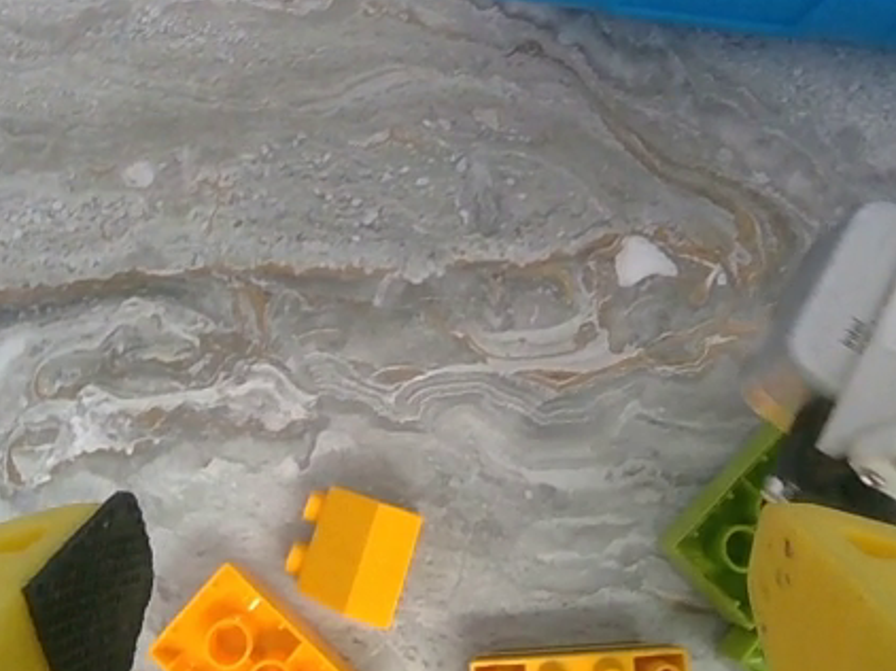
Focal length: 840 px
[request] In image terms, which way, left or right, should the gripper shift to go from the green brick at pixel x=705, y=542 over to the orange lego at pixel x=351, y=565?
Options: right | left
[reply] left
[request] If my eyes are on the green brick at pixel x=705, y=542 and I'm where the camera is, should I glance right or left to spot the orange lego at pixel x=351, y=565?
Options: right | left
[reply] left
